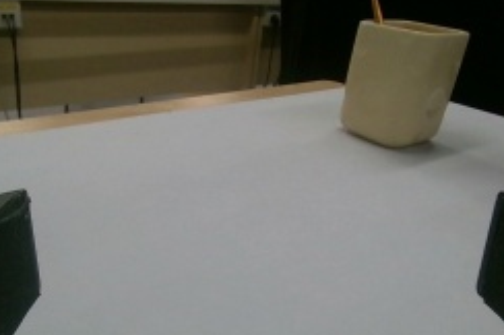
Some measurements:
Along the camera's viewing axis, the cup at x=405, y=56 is 403 mm out.
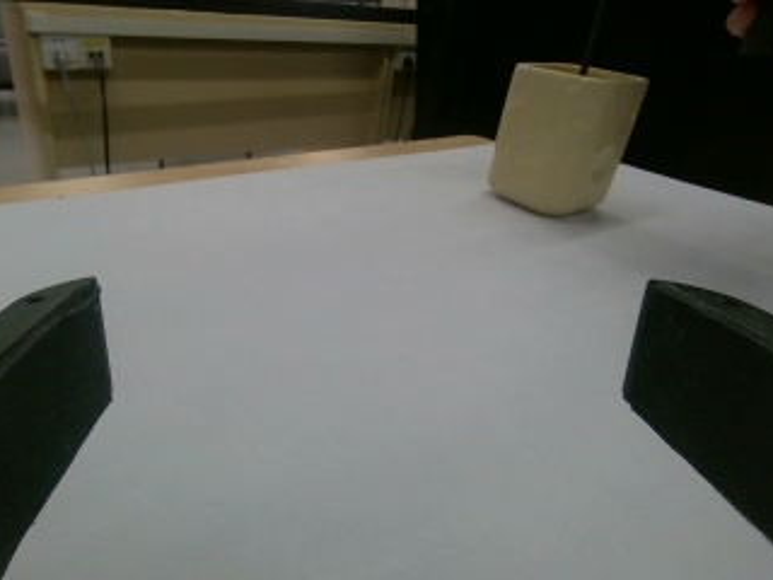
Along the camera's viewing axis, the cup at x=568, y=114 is 397 mm out.
